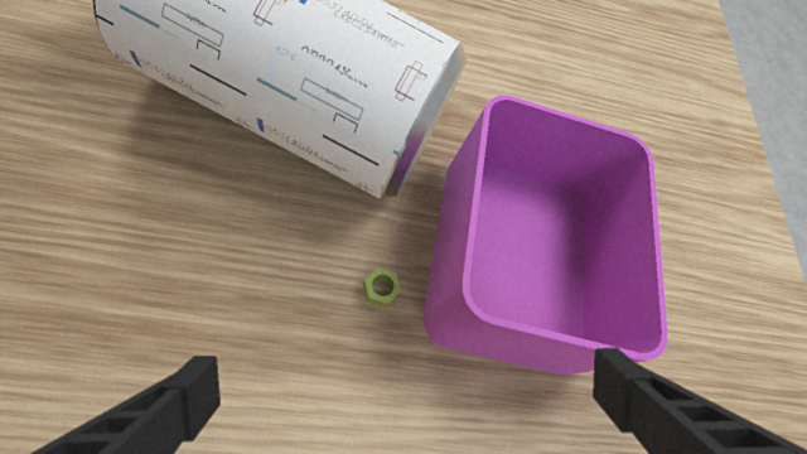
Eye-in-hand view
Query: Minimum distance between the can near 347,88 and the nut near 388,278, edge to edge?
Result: Roughly 27 millimetres.
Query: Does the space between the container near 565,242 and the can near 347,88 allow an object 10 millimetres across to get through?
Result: Yes.
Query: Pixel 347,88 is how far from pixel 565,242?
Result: Roughly 123 millimetres.
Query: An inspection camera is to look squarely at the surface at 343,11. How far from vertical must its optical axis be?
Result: Roughly 1 degree.
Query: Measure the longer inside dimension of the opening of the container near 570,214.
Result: Roughly 86 millimetres.
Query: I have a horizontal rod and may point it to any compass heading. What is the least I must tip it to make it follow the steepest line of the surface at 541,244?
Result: Roughly 0 degrees.
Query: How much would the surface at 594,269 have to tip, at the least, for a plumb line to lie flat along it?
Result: Roughly 0 degrees.
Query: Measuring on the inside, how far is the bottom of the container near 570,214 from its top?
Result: Roughly 44 millimetres.
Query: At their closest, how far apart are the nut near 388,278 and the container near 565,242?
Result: Roughly 12 millimetres.
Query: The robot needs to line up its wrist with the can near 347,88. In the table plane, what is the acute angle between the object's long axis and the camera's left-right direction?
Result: Roughly 25 degrees.
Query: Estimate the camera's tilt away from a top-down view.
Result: Roughly 27 degrees.
